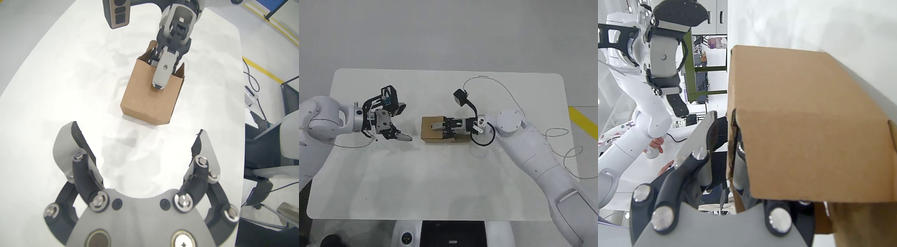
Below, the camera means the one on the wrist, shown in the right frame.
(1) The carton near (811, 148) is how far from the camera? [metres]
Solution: Approximately 0.068 metres.
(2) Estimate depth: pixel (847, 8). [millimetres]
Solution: Around 101 millimetres.
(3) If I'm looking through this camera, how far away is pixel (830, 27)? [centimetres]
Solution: Its depth is about 11.8 centimetres.
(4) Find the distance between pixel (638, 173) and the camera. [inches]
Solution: Pixel (638, 173) sits about 27.3 inches away.
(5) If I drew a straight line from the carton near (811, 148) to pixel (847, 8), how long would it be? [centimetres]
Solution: roughly 10.4 centimetres
